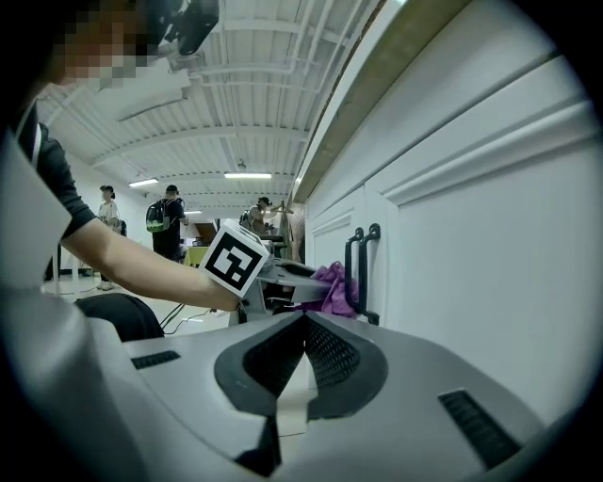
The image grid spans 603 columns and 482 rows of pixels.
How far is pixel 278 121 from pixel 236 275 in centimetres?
302.0

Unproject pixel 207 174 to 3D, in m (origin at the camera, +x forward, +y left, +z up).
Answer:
(3.411, 2.831, 1.964)

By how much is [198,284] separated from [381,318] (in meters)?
0.244

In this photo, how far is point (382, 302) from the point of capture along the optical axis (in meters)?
0.145

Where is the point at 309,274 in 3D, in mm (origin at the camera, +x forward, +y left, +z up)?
(257, -7, -59)

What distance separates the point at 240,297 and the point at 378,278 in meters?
0.165

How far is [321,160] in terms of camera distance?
0.916ft

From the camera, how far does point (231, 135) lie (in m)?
2.099

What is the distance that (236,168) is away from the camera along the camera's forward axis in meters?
3.454

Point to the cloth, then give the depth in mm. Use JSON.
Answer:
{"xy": [338, 298], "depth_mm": 194}

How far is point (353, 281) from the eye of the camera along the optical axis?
19.6 centimetres

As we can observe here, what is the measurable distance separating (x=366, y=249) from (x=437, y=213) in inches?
3.20

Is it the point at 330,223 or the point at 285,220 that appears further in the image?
the point at 285,220

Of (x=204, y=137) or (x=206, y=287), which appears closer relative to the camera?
(x=206, y=287)

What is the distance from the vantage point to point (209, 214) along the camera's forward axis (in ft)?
17.126

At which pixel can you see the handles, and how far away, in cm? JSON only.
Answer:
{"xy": [363, 274], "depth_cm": 15.3}

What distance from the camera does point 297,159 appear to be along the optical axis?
10.773ft

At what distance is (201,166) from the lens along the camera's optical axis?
3023mm

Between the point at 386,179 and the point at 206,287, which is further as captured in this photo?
the point at 206,287
